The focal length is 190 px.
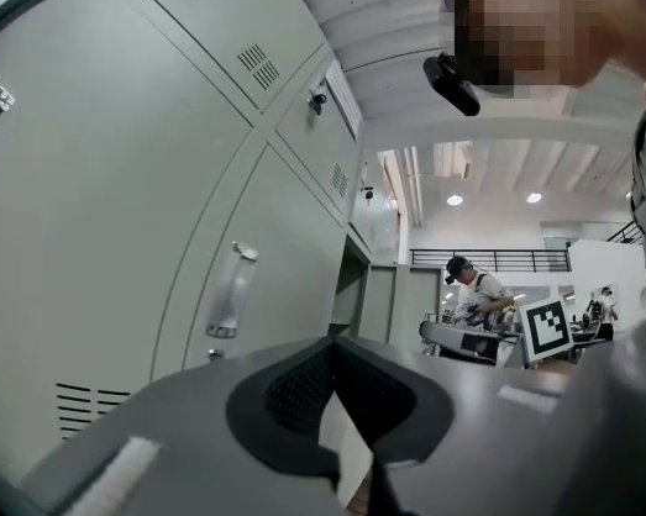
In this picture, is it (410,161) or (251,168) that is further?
(410,161)

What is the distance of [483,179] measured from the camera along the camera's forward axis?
4173 mm

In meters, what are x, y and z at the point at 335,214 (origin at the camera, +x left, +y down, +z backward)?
(-0.027, -0.100, -0.414)

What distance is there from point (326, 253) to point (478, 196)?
7097 mm

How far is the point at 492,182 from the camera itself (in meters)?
4.10

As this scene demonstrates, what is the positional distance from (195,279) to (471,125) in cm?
190.1

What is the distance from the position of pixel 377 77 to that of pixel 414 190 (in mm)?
4727

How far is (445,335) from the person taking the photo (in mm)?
204

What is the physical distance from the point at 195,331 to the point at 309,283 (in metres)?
0.20

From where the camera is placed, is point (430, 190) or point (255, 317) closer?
point (255, 317)

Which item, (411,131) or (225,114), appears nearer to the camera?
(225,114)

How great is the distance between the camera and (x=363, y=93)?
1275mm

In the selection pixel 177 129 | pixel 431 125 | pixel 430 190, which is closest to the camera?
pixel 177 129

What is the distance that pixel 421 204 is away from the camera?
5849 mm

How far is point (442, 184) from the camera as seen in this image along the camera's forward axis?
4.88 meters

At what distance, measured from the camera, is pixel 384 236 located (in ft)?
2.90

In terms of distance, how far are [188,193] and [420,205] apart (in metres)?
6.76

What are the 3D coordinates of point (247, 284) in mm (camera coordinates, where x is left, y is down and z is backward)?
(93, 33, -223)

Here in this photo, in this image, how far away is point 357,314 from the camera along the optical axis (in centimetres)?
64.9

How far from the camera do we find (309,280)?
33.5 centimetres

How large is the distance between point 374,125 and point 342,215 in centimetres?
157.1

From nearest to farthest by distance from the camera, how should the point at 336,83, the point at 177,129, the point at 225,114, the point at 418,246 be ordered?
the point at 177,129 < the point at 225,114 < the point at 336,83 < the point at 418,246

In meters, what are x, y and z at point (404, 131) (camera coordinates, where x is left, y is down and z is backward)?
(-0.686, -1.079, -1.306)
